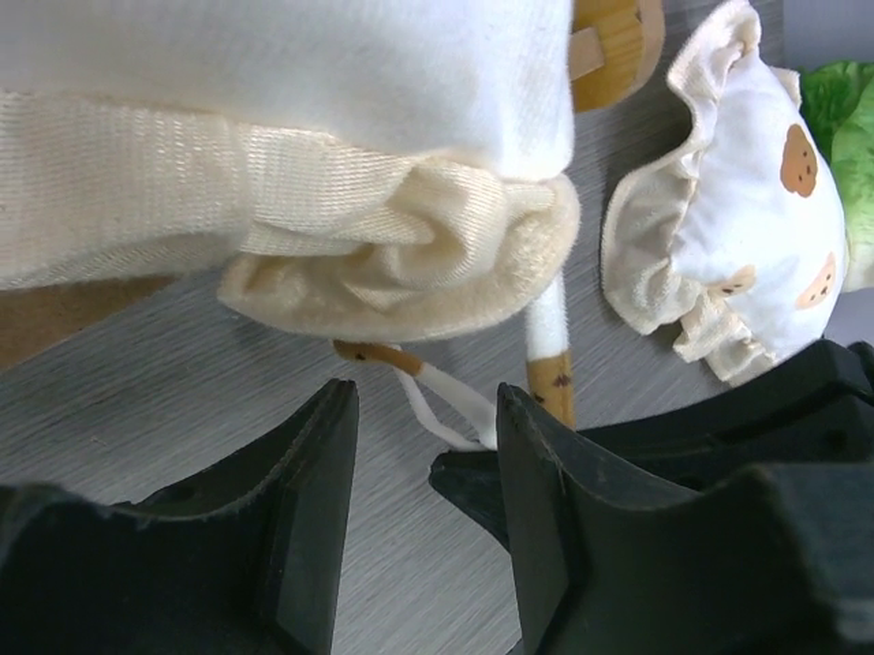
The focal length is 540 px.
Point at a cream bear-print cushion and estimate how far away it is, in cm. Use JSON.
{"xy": [727, 244], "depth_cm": 27.7}
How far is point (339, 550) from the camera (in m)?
0.12
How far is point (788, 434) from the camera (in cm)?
12.5
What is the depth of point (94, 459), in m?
0.16
